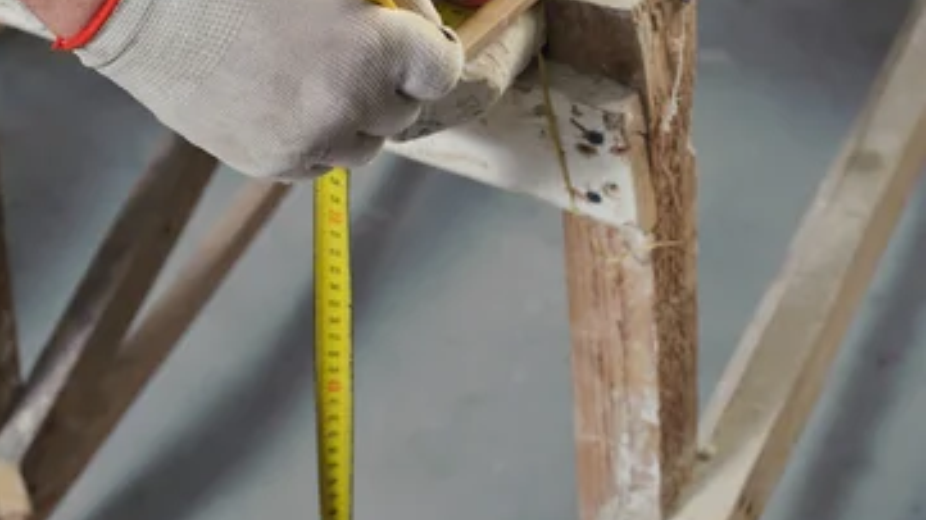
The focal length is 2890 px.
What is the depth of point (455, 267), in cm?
217.7
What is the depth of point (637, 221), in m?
1.437
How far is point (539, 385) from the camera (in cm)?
207.4
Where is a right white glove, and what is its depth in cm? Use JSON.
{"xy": [273, 39], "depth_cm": 130.5}
